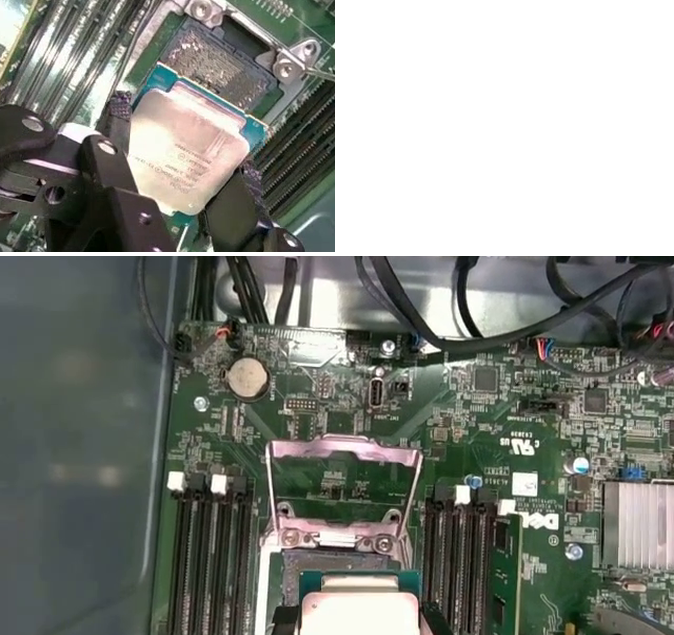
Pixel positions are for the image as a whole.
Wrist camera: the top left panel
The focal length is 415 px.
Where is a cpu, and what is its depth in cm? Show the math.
Position in the image: (193, 143)
Edges: (130, 117), (230, 177)
Apparent span = √((230 − 130)² + (177 − 117)²) = 117 px
Physical span ≈ 4.2 cm
Distance = focal length × physical span / apparent span = 415 × 4.2 / 117 = 14.9 cm
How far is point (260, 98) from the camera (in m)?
0.191
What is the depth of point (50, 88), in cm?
19.3
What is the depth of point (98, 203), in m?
0.092
